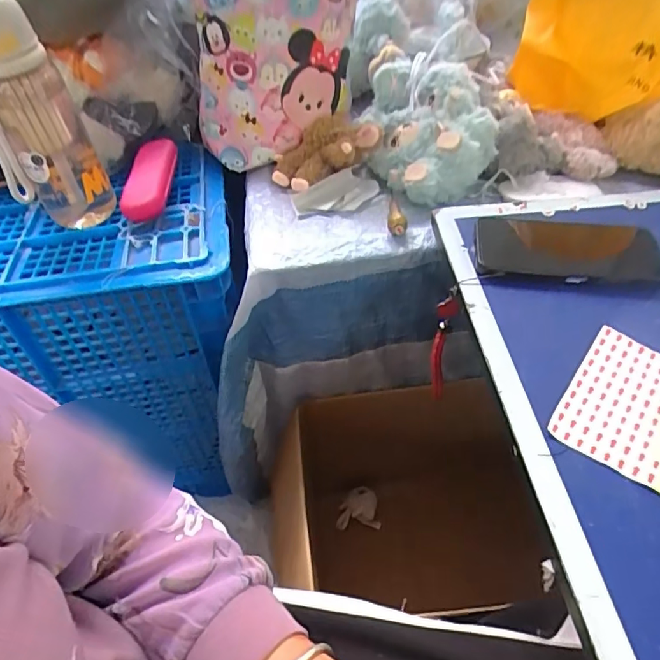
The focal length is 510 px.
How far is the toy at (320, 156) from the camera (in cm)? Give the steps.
Edge pixels: (272, 180), (378, 126)
Actual size ≈ 14.7 cm
Size in the image = sqrt((378 - 272)^2 + (180 - 126)^2) = 119 px
Depth = focal length * actual size / size in the image = 510 * 14.7 / 119 = 63.0 cm
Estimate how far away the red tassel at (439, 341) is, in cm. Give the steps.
Edge pixels: (455, 286), (432, 392)
Actual size ≈ 11.3 cm
Size in the image = sqrt((455 - 432)^2 + (392 - 286)^2) = 108 px
Depth = focal length * actual size / size in the image = 510 * 11.3 / 108 = 53.4 cm
